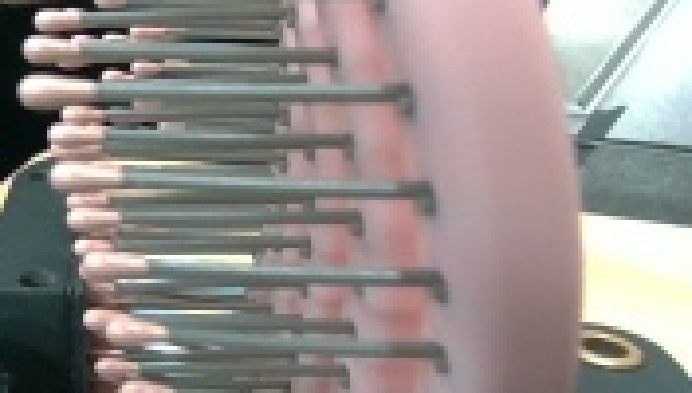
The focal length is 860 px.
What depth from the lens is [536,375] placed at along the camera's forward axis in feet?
0.212

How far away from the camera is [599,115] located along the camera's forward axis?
1828 mm

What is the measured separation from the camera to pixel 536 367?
0.064 m

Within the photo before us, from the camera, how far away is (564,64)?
2019 mm

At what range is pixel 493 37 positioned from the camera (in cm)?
5.9

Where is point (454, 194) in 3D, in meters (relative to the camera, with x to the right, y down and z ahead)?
(0.007, 0.000, 0.061)

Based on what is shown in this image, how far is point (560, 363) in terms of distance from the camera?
0.065m

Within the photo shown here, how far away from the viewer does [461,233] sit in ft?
0.203

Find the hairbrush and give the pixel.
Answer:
[383, 167]

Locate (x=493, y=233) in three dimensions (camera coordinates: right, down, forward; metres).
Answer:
(0.009, 0.003, 0.061)

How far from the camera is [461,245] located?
6.2cm
